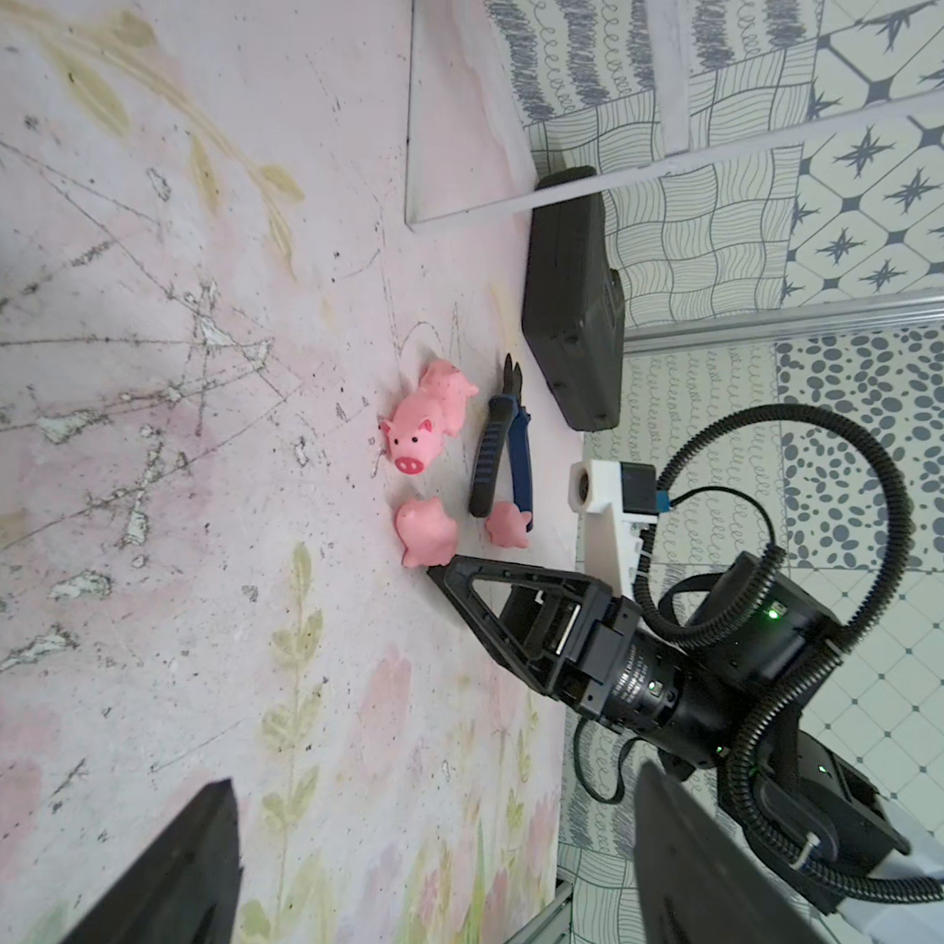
How far is the fingertip position from the pink pig located at (425, 421)?
23.7 cm
How far is the fingertip position from the pliers located at (510, 421)?
39.8 cm
